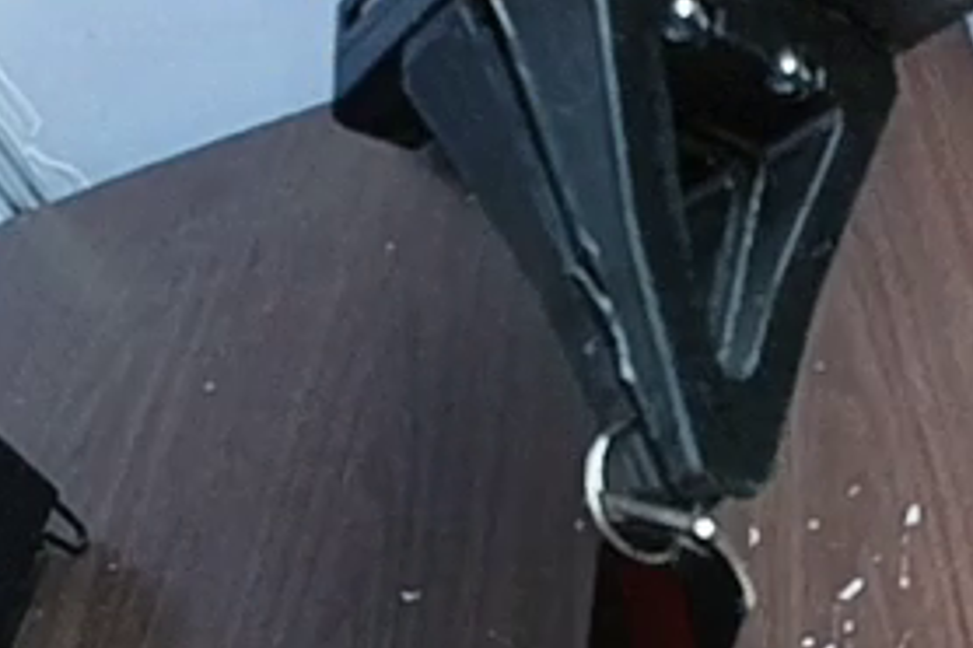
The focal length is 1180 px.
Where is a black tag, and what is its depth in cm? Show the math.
Pixel: (666, 621)
Edges: (593, 623), (736, 639)
Size in pixels = sqrt((736 - 593)^2 + (639 - 623)^2) = 144 px
Real size ≈ 2.0 cm
Depth = focal length * real size / size in pixels = 1180 * 2.0 / 144 = 16.4 cm
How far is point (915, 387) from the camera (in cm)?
40.1
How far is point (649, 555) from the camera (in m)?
0.157
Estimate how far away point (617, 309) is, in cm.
15.1
